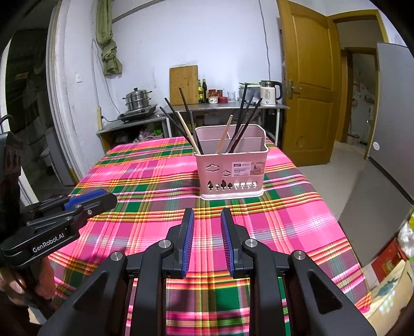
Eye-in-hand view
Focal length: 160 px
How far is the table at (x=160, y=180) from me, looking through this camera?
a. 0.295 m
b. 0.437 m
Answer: b
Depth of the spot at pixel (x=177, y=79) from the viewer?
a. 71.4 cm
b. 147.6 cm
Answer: b
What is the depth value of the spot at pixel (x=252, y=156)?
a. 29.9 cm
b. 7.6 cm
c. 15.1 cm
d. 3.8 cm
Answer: a
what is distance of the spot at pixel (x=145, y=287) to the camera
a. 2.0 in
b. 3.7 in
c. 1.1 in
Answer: a
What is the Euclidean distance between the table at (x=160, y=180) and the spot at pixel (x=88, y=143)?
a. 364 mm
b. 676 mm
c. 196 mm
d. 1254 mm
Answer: d
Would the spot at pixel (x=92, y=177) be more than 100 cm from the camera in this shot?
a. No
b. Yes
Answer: a
